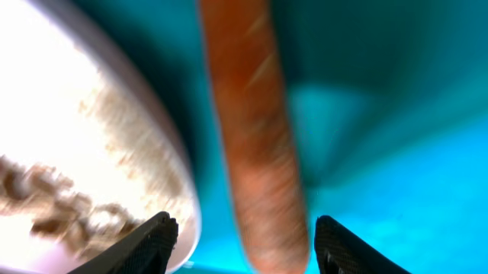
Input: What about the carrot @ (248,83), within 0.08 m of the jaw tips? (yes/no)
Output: Yes.
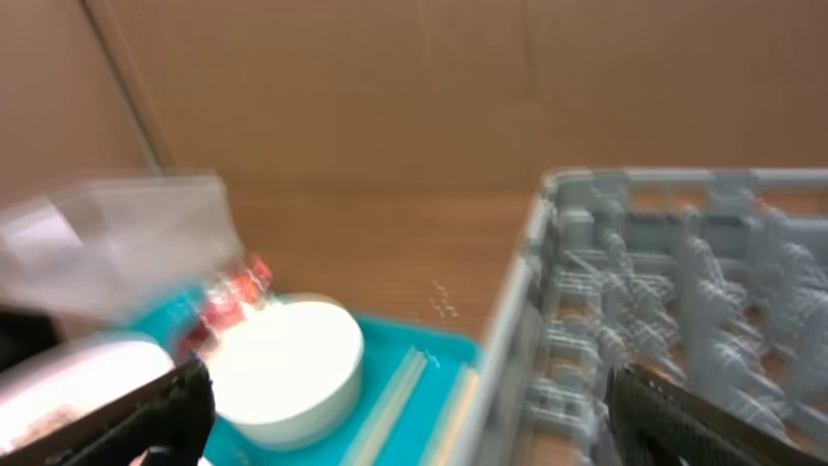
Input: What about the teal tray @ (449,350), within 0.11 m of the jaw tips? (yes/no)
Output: No.
